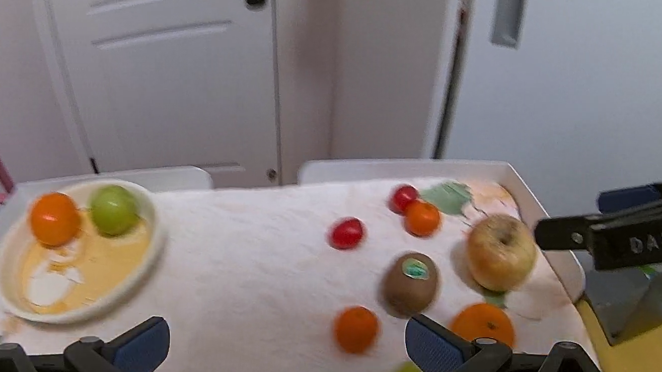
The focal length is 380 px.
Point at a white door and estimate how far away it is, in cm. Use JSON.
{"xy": [171, 38], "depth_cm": 107.3}
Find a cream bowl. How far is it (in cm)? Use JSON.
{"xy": [141, 269], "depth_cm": 31.4}
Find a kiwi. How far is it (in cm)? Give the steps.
Location: (411, 284)
Edge pixels: (390, 266), (430, 306)
Size in pixels = sqrt((430 - 390)^2 + (306 - 266)^2) = 57 px
Actual size: about 4.8 cm
Depth = focal length * actual size / size in pixels = 380 * 4.8 / 57 = 32.0 cm
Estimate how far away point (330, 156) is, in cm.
141.4
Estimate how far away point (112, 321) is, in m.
0.310
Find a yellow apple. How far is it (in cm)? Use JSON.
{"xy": [500, 251], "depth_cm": 29.5}
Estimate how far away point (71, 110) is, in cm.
120.2
